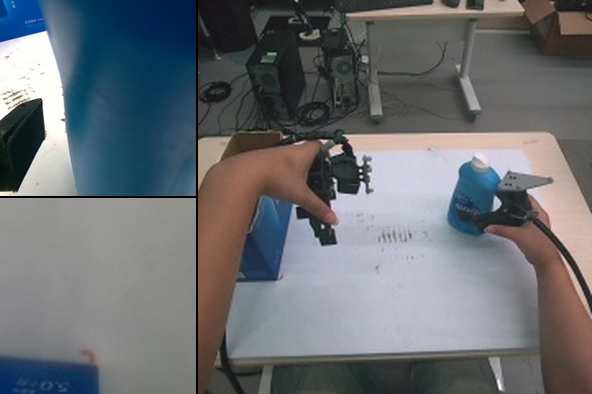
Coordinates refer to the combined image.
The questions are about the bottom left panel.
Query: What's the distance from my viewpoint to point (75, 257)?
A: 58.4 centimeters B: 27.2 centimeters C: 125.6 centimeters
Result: B: 27.2 centimeters
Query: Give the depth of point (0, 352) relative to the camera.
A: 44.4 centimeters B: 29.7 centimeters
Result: B: 29.7 centimeters
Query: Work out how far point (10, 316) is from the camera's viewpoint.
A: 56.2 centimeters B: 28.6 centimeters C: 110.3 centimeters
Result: B: 28.6 centimeters
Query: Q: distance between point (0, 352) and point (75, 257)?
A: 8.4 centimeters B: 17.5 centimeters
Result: A: 8.4 centimeters
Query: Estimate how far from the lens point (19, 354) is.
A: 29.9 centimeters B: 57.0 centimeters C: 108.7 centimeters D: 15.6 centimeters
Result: A: 29.9 centimeters
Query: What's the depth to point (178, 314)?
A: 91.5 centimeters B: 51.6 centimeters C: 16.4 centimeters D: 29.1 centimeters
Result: D: 29.1 centimeters
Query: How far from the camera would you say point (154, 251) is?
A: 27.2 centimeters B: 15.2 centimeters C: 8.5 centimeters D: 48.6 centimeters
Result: A: 27.2 centimeters
